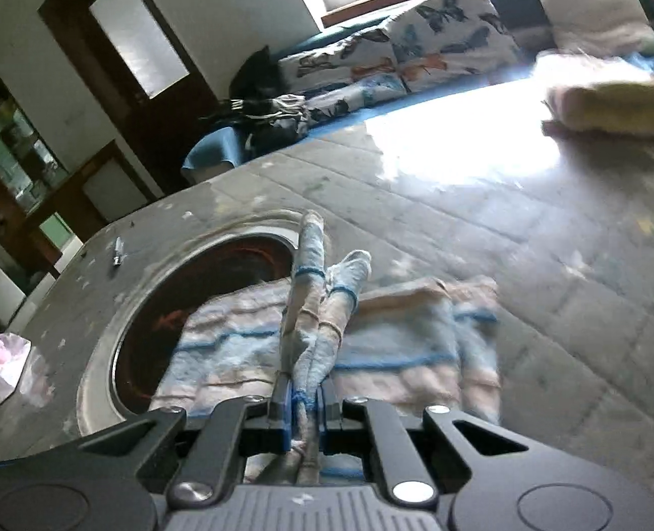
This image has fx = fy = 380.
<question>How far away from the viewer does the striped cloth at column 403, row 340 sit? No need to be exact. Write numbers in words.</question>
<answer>two hundred five millimetres</answer>
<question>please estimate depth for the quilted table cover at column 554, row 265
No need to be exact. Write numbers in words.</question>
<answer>two hundred eighteen millimetres</answer>
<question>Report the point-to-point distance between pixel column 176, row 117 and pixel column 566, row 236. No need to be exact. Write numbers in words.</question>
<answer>two thousand seven hundred eighty-four millimetres</answer>
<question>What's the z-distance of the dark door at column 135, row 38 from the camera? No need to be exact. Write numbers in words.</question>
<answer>two thousand one hundred forty-four millimetres</answer>
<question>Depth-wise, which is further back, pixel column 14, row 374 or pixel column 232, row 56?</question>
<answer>pixel column 232, row 56</answer>
